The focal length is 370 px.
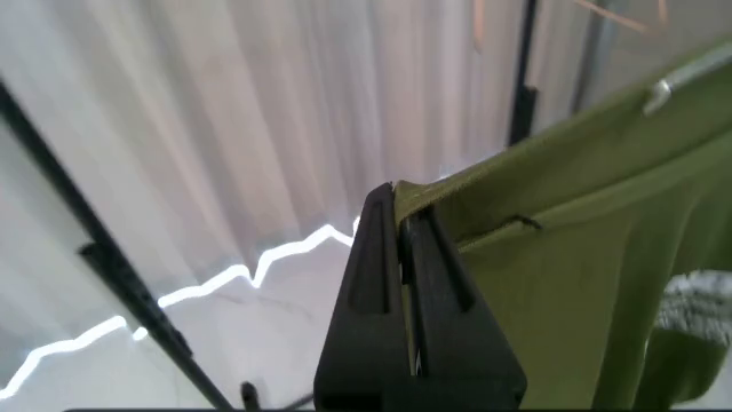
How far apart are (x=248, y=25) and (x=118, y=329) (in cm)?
110.2

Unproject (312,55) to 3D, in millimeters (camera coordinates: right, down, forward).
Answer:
(-158, -463, 1120)

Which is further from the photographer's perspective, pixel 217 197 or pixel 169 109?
pixel 217 197

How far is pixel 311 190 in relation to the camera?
4.594ft

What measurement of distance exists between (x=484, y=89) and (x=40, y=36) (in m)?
1.395

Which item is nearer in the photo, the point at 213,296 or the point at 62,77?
the point at 62,77

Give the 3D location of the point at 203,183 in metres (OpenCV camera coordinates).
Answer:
(-0.507, -0.078, 1.160)

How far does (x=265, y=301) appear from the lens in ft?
4.277

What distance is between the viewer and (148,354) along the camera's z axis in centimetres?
119.0

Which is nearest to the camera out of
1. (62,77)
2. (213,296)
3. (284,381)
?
(62,77)

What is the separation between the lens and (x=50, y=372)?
1171 millimetres

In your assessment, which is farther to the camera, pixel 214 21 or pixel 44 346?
pixel 44 346

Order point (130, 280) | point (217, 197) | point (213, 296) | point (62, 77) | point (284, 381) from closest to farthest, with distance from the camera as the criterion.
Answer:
point (130, 280) → point (62, 77) → point (284, 381) → point (217, 197) → point (213, 296)

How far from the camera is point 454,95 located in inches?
57.65

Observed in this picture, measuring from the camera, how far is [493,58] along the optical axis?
4.741 feet

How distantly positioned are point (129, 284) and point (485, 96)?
4.678 ft

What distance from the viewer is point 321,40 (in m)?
1.109

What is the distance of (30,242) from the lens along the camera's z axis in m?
1.044

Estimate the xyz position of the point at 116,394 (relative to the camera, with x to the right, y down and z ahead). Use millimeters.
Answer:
(-740, 550, 1092)

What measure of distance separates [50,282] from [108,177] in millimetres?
395

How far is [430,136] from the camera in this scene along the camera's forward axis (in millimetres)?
1539

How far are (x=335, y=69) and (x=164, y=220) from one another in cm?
73.3

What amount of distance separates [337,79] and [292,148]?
0.274m
